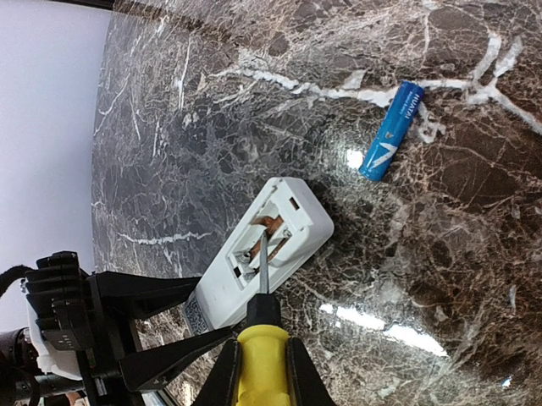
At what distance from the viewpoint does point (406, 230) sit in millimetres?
107

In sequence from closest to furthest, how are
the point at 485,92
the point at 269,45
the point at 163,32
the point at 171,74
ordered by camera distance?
the point at 485,92 < the point at 269,45 < the point at 171,74 < the point at 163,32

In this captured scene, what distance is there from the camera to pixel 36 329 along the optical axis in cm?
9.0

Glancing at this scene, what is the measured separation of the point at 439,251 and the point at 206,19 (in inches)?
9.49

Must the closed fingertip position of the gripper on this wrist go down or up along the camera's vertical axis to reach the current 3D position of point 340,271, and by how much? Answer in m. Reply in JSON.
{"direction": "up", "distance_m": 0.020}

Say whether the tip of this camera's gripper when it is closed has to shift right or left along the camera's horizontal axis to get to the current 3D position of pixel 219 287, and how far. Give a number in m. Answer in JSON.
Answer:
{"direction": "left", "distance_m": 0.026}

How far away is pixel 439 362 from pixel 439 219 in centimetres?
6.1

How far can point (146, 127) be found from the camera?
12.07 inches

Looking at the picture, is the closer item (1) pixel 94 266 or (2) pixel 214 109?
(2) pixel 214 109

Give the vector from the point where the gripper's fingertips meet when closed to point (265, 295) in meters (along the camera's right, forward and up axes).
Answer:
(0.001, 0.016, 0.016)

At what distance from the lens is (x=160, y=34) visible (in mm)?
287

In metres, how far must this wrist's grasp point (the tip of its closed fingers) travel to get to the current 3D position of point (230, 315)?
0.07

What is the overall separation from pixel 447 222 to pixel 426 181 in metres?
0.02

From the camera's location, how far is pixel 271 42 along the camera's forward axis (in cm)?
15.8

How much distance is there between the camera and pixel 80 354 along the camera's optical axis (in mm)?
135

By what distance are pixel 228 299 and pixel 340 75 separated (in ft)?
0.44

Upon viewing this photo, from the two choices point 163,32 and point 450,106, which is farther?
point 163,32

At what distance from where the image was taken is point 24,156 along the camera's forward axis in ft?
1.68

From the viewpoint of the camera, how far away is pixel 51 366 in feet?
0.34

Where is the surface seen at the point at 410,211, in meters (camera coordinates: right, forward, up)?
(0.059, 0.106, -0.003)

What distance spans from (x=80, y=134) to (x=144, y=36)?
39.4 centimetres

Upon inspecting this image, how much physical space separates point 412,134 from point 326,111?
0.04m

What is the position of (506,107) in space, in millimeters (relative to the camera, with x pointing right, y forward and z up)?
(87, 74, 34)

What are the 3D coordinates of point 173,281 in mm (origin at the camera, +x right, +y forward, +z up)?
(-62, 188, -53)

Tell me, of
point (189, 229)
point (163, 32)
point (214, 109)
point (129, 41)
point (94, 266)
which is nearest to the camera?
point (214, 109)

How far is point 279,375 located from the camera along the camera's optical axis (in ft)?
0.23

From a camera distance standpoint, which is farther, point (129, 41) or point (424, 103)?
point (129, 41)
